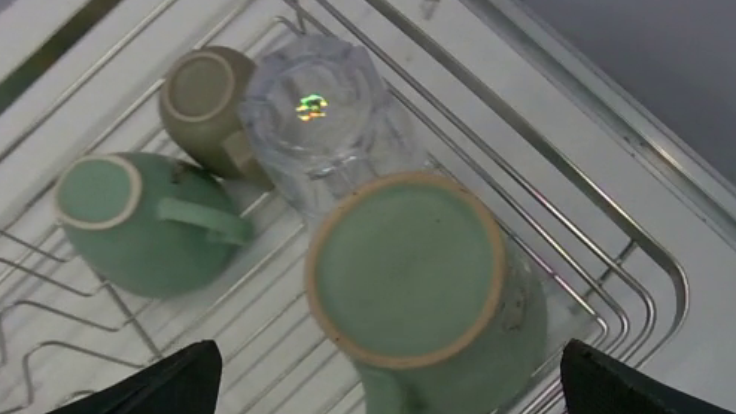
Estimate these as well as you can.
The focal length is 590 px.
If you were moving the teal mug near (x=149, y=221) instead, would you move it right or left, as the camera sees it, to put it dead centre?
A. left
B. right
B
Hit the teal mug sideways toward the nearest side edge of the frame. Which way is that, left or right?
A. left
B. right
A
